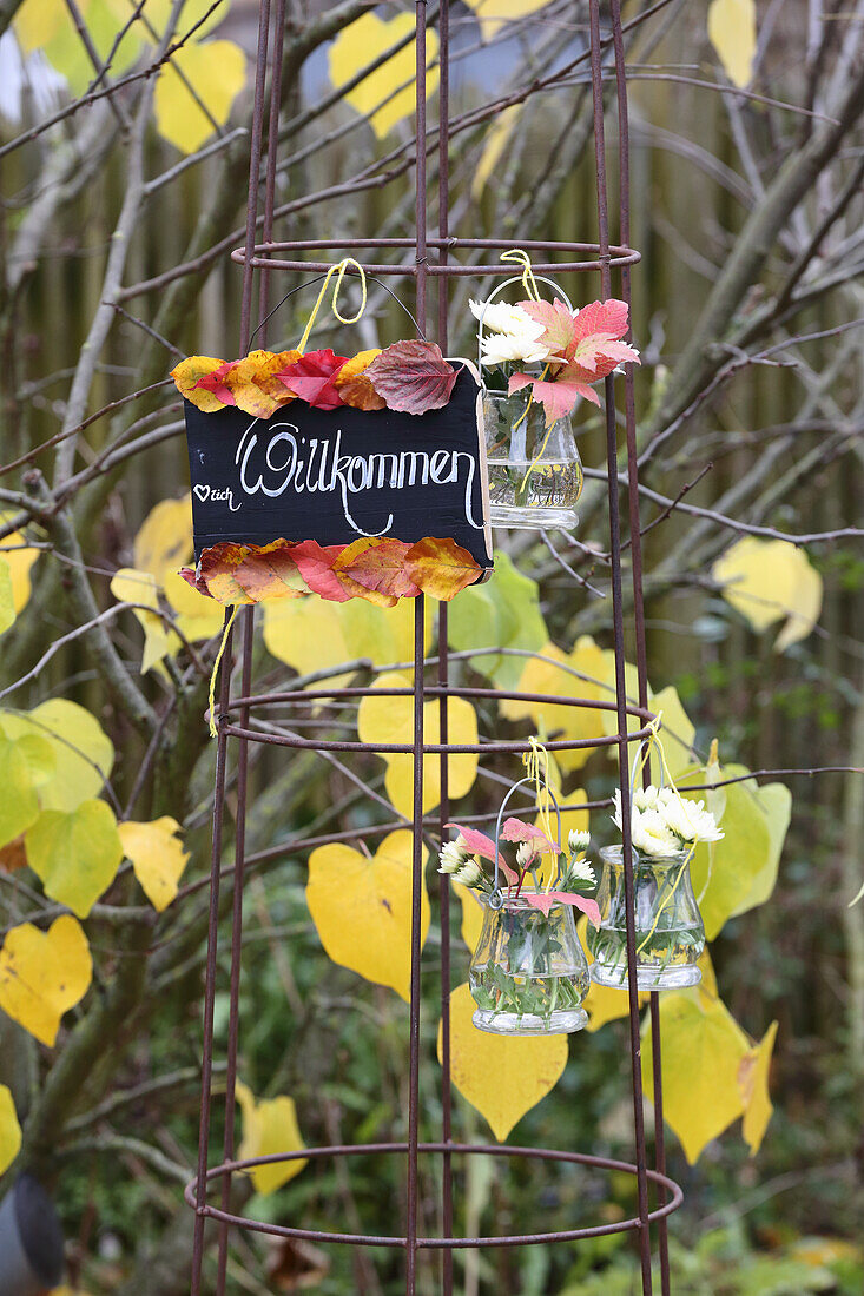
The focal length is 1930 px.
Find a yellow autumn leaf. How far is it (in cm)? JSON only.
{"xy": [697, 1066], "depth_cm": 131.0}
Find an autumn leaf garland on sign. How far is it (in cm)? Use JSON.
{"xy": [320, 378], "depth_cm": 112.7}
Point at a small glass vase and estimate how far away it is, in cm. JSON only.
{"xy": [528, 970], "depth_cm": 116.9}
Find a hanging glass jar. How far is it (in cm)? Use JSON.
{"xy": [527, 444], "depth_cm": 120.6}
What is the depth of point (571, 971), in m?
1.176
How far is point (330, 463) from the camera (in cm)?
113.1
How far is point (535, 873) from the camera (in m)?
1.203
